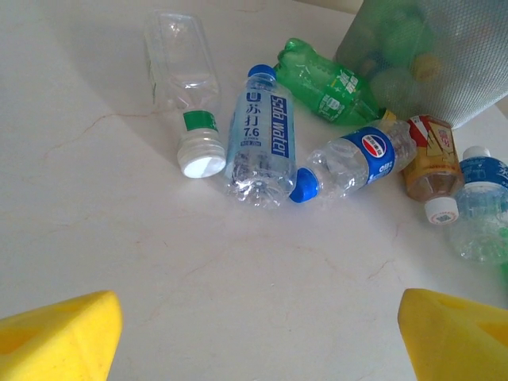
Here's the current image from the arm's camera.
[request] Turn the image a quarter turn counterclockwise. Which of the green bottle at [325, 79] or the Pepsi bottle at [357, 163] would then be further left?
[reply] The green bottle.
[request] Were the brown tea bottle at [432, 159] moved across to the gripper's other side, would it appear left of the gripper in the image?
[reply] Yes.
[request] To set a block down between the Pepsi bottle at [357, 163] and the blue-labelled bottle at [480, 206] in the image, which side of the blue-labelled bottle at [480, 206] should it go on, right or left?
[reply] Left.
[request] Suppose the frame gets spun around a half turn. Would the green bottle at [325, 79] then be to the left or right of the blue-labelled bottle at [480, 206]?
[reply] Right.
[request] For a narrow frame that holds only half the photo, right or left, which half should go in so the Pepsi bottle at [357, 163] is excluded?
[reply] Left.
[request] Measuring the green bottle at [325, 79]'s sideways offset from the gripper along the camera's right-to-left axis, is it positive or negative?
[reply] Negative.
